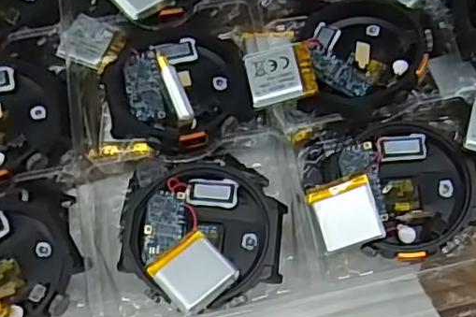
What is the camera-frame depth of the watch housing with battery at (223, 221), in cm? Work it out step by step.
Edge pixels: (120, 230), (282, 230)
True span across the line of sight ≈ 5.4 cm
Apparent span = 282 - 120 = 162 px
Focal length ≈ 580 px
Distance from the camera = focal length · true span / apparent span = 580 · 5.4 / 162 = 19.3 cm
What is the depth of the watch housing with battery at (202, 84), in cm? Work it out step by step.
Edge pixels: (104, 90), (250, 90)
True span across the line of sight ≈ 5.3 cm
Apparent span = 250 - 104 = 146 px
Distance from the camera = focal length · true span / apparent span = 580 · 5.3 / 146 = 21.1 cm
